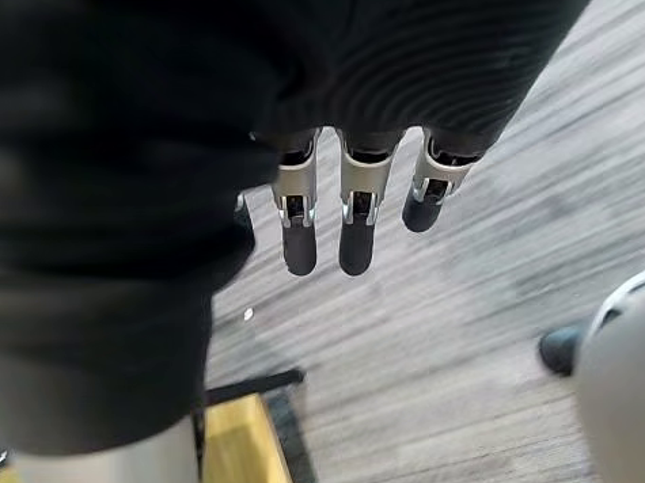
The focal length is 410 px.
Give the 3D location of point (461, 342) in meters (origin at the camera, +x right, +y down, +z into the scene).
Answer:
(0.188, 0.138, 0.546)

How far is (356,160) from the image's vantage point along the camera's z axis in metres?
0.13

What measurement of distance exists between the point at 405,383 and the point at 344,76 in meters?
0.57

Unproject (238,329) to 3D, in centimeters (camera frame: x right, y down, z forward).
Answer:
(-15.4, 16.0, 73.9)

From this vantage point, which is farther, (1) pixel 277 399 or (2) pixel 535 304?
(1) pixel 277 399

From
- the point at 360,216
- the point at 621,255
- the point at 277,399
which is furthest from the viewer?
the point at 277,399

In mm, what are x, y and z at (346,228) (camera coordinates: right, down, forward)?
(10, -5, 174)

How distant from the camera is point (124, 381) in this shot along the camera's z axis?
0.06 m

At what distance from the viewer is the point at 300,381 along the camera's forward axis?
65.9 centimetres

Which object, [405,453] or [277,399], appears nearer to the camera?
[405,453]

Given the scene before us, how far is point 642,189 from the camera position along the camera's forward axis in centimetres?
47.0

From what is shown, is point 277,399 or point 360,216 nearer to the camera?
point 360,216

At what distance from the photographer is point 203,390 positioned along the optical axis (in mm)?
70

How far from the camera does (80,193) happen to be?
4.3 centimetres

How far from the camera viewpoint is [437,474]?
1.771ft

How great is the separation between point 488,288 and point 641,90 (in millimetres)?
288

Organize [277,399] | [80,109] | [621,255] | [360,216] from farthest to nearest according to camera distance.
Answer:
[277,399] → [621,255] → [360,216] → [80,109]

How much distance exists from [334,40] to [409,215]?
125 mm

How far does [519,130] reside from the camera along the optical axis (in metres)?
0.55

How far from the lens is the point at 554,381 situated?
0.49 meters

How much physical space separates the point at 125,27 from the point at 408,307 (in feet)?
1.89

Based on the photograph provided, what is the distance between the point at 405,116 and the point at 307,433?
2.166 ft

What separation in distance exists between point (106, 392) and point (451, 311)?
549 millimetres
